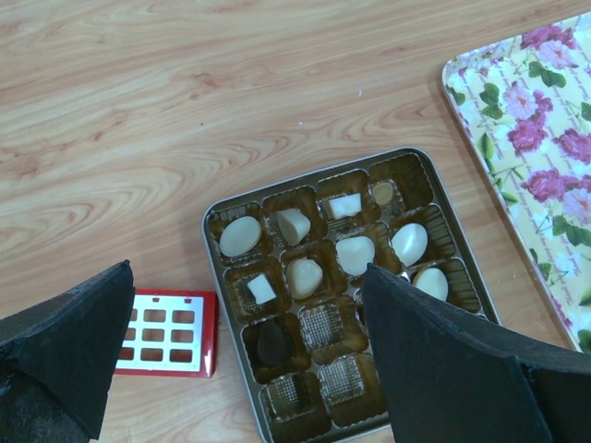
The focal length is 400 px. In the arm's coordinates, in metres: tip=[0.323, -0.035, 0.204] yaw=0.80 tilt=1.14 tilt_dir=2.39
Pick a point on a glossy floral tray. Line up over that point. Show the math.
Glossy floral tray: pixel (538, 88)
Spot straight below the gripper: (254, 299)
Error right in the image ≈ 0.263 m
Error up in the image ≈ 0.198 m
Image right, in the arm's axes = (cos(yaw), sin(yaw)) = (cos(0.80), sin(0.80)) = (0.697, 0.717)
Image up, in the arm's axes = (-sin(yaw), cos(yaw)) = (-0.717, 0.697)
Move = error right * image right + error up * image up = 0.263 * (0.697, 0.717) + 0.198 * (-0.717, 0.697) = (0.041, 0.327) m
Goal = tip + move = (0.323, -0.035) + (0.041, 0.327) = (0.364, 0.292) m
Length of the move = sqrt(0.041^2 + 0.327^2) = 0.330 m
Lined up before the move (within 0.02 m)? 0.330 >= 0.02, so no
